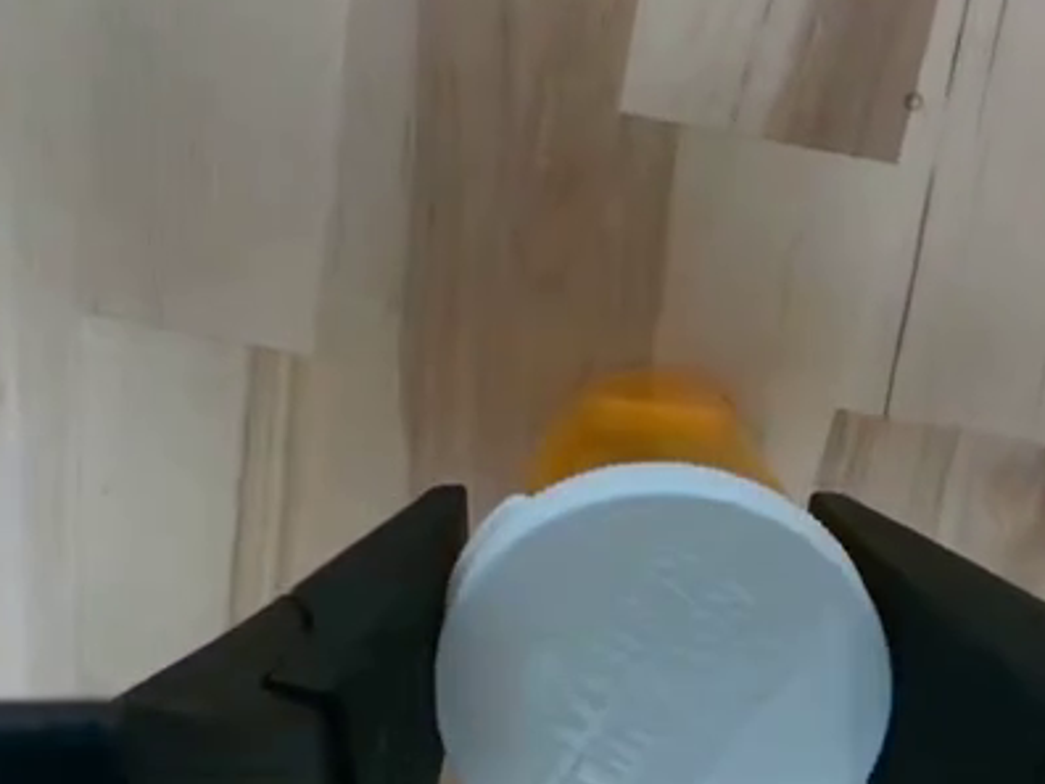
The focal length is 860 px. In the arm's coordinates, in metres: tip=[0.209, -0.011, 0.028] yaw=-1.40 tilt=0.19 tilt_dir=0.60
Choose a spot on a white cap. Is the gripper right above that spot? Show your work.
White cap: at (663, 650)
Spot straight below the gripper: (652, 539)
Error right in the image ≈ 0.001 m
Error up in the image ≈ 0.000 m
Image right, in the arm's axes = (cos(yaw), sin(yaw)) = (cos(-1.40), sin(-1.40)) = (0.170, -0.985)
Image up, in the arm's axes = (-sin(yaw), cos(yaw)) = (0.985, 0.170)
Move = error right × image right + error up × image up = 0.001 × (0.170, -0.985) + 0.000 × (0.985, 0.170) = (0.000, -0.001) m
New position = tip + move = (0.209, -0.011) + (0.000, -0.001) = (0.209, -0.012) m
Distance to move = √(0.000² + (-0.001)²) = 0.001 m
Lined up (within 0.02 m)? 0.001 < 0.02, so yes
